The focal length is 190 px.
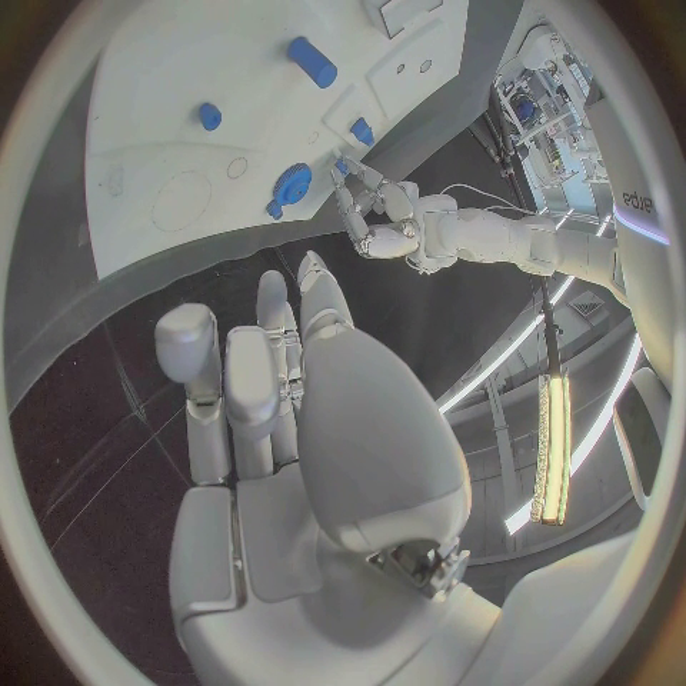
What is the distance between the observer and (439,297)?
1087 mm

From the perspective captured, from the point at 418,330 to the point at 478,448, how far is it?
2.058 metres

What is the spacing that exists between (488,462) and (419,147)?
302.4cm

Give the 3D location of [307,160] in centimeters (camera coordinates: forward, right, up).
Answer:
(22.3, -4.0, 20.4)

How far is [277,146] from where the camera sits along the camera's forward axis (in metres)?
0.165

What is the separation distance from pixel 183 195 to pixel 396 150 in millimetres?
445

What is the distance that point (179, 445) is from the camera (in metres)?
0.500

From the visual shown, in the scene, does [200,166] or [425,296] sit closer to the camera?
[200,166]

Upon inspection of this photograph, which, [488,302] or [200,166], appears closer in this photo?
[200,166]

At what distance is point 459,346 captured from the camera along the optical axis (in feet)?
3.778

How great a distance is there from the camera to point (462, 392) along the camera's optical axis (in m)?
2.035

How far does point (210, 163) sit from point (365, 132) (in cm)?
19.0

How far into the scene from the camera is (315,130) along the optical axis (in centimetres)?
17.8

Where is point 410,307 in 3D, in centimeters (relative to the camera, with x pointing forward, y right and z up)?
(112.8, 45.3, 17.1)

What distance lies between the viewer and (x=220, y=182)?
0.494 feet

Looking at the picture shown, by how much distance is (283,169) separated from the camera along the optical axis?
0.206 meters

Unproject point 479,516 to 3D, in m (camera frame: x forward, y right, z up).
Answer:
(1.892, 2.053, -2.008)

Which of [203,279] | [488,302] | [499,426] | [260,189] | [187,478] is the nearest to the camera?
[260,189]

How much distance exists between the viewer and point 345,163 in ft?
0.811

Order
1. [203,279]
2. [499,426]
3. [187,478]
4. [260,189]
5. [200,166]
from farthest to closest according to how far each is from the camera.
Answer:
1. [499,426]
2. [203,279]
3. [187,478]
4. [260,189]
5. [200,166]

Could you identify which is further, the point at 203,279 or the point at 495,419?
the point at 495,419

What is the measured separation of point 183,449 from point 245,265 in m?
0.619

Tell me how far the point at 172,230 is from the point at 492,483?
344.3cm
